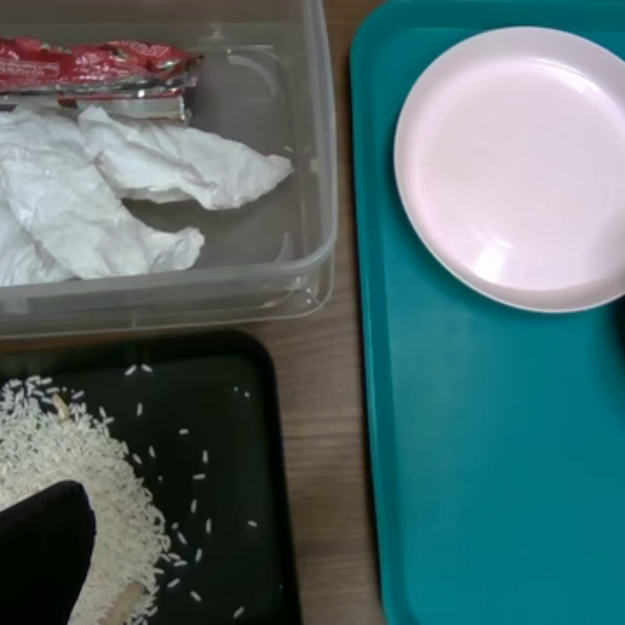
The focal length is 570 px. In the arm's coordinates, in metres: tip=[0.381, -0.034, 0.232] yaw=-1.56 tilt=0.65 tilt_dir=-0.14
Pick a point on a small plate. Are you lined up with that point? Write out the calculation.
Small plate: at (542, 174)
Spot straight below the gripper: (315, 446)
Gap right in the picture: about 0.143 m
Gap up in the picture: about 0.173 m
Picture right, in the arm's axes = (cos(yaw), sin(yaw)) = (cos(-1.56), sin(-1.56)) = (0.011, -1.000)
Picture up, in the arm's axes = (-sin(yaw), cos(yaw)) = (1.000, 0.011)
Move = gap right * picture right + gap up * picture up = 0.143 * (0.011, -1.000) + 0.173 * (1.000, 0.011) = (0.175, -0.141) m
Goal = tip + move = (0.381, -0.034) + (0.175, -0.141) = (0.556, -0.175) m
Distance to move = sqrt(0.175^2 + (-0.141)^2) = 0.225 m
Lined up (within 0.02 m)? 0.225 >= 0.02, so no
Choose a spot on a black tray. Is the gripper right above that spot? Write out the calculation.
Black tray: at (207, 391)
Spot straight below the gripper: (315, 446)
Gap right in the picture: about -0.064 m
Gap up in the picture: about 0.031 m
Picture right, in the arm's axes = (cos(yaw), sin(yaw)) = (cos(-1.56), sin(-1.56)) = (0.011, -1.000)
Picture up, in the arm's axes = (-sin(yaw), cos(yaw)) = (1.000, 0.011)
Move = gap right * picture right + gap up * picture up = -0.064 * (0.011, -1.000) + 0.031 * (1.000, 0.011) = (0.030, 0.064) m
Goal = tip + move = (0.381, -0.034) + (0.030, 0.064) = (0.411, 0.030) m
Distance to move = sqrt(0.030^2 + 0.064^2) = 0.071 m
Lined up (within 0.02 m)? 0.071 >= 0.02, so no
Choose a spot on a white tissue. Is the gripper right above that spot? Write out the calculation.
White tissue: at (164, 162)
Spot straight below the gripper: (315, 446)
Gap right in the picture: about -0.085 m
Gap up in the picture: about 0.148 m
Picture right, in the arm's axes = (cos(yaw), sin(yaw)) = (cos(-1.56), sin(-1.56)) = (0.011, -1.000)
Picture up, in the arm's axes = (-sin(yaw), cos(yaw)) = (1.000, 0.011)
Move = gap right * picture right + gap up * picture up = -0.085 * (0.011, -1.000) + 0.148 * (1.000, 0.011) = (0.147, 0.087) m
Goal = tip + move = (0.381, -0.034) + (0.147, 0.087) = (0.528, 0.053) m
Distance to move = sqrt(0.147^2 + 0.087^2) = 0.171 m
Lined up (within 0.02 m)? 0.171 >= 0.02, so no
